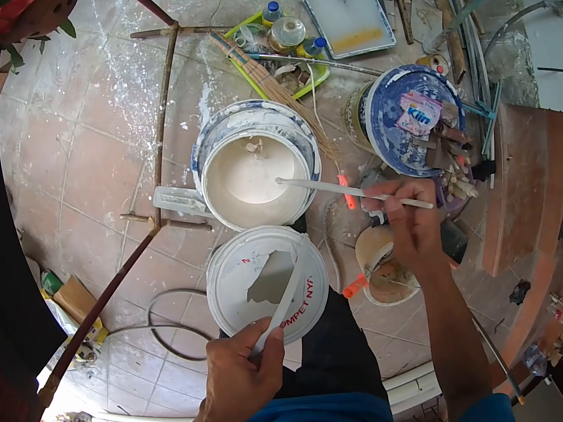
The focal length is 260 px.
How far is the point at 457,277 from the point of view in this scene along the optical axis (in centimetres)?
125.6

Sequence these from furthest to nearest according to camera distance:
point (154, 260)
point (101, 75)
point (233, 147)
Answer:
point (154, 260) > point (101, 75) > point (233, 147)

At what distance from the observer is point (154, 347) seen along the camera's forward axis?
127.7cm

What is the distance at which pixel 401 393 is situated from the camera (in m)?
1.583

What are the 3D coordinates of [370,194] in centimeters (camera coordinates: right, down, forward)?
(10.4, -2.0, 29.2)

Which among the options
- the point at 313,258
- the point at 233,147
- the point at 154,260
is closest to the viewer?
the point at 313,258

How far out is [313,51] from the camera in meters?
0.718

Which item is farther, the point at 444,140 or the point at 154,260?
the point at 154,260

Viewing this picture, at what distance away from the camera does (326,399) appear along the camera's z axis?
16.00 inches

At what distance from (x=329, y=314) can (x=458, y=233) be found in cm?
94.0

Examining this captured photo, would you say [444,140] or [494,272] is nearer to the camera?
[444,140]

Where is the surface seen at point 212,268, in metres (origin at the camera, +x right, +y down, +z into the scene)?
(-0.093, 0.078, 0.340)

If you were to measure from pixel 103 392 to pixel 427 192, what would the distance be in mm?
2853

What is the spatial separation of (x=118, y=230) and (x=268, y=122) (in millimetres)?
857

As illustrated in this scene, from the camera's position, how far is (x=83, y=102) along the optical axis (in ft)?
2.598

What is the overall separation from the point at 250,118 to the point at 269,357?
0.501 m

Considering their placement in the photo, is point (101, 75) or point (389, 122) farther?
point (101, 75)

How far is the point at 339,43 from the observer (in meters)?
0.762

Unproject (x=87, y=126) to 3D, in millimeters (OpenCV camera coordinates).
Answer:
(-805, -376, 830)

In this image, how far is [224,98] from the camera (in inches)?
34.24

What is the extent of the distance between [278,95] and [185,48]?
41.5cm

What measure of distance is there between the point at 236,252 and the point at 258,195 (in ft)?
0.858

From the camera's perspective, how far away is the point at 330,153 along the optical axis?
91.1cm
